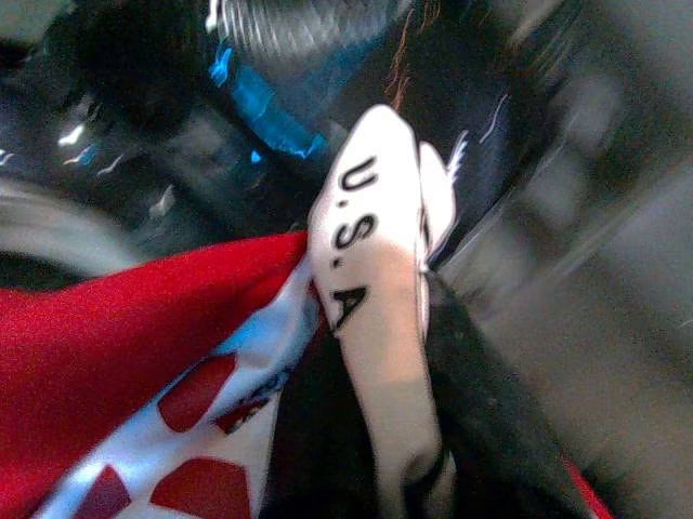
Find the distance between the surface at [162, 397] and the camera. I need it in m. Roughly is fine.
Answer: About 0.09 metres.
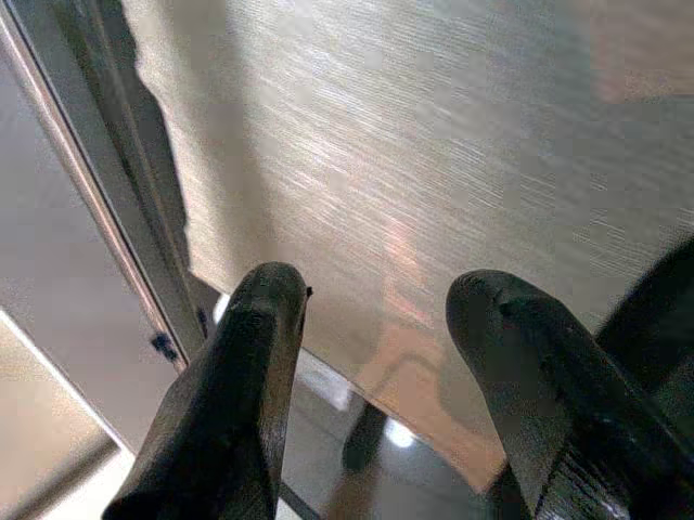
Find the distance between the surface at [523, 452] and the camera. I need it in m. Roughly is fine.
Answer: About 0.07 metres.
